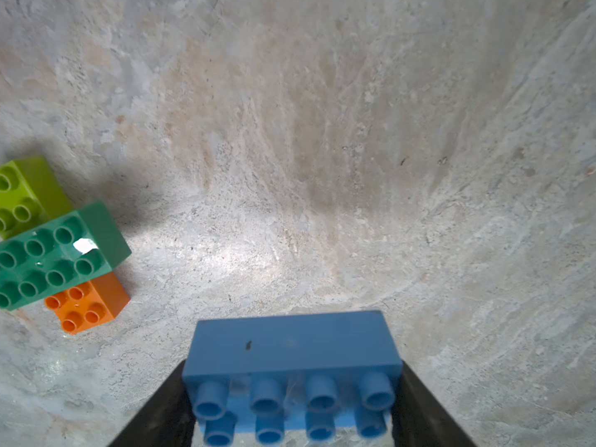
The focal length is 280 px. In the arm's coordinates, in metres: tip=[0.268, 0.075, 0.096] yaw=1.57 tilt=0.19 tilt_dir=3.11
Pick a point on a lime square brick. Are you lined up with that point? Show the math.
Lime square brick: at (18, 195)
Where the gripper would land: (288, 372)
Gap right in the picture ~ -0.142 m
Gap up in the picture ~ 0.043 m
Picture right, in the arm's axes = (cos(yaw), sin(yaw)) = (cos(1.57), sin(1.57)) = (0.001, 1.000)
Picture up, in the arm's axes = (-sin(yaw), cos(yaw)) = (-1.000, 0.001)
Move = gap right * picture right + gap up * picture up = -0.142 * (0.001, 1.000) + 0.043 * (-1.000, 0.001) = (-0.043, -0.142) m
Goal = tip + move = (0.268, 0.075) + (-0.043, -0.142) = (0.225, -0.067) m
Distance to move = sqrt((-0.043)**2 + (-0.142)**2) = 0.148 m
Lined up (within 0.02 m)? 0.148 >= 0.02, so no
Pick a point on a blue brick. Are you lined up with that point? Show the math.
Blue brick: at (281, 373)
Where the gripper would land: (288, 372)
Gap right in the picture ~ -0.002 m
Gap up in the picture ~ 0.013 m
Picture right, in the arm's axes = (cos(yaw), sin(yaw)) = (cos(1.57), sin(1.57)) = (0.001, 1.000)
Picture up, in the arm's axes = (-sin(yaw), cos(yaw)) = (-1.000, 0.001)
Move = gap right * picture right + gap up * picture up = -0.002 * (0.001, 1.000) + 0.013 * (-1.000, 0.001) = (-0.013, -0.002) m
Goal = tip + move = (0.268, 0.075) + (-0.013, -0.002) = (0.255, 0.073) m
Distance to move = sqrt((-0.013)**2 + (-0.002)**2) = 0.013 m
Lined up (within 0.02 m)? 0.013 < 0.02, so yes
